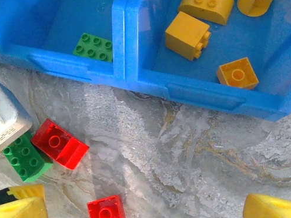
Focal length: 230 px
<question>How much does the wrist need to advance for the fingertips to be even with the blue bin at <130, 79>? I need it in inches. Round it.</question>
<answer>Around 6 inches</answer>
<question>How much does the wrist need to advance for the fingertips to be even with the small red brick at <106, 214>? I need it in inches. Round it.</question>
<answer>Around 4 inches</answer>
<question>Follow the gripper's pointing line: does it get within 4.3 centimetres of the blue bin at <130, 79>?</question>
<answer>Yes</answer>
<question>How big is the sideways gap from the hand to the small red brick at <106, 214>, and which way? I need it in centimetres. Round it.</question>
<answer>Left 4 centimetres</answer>
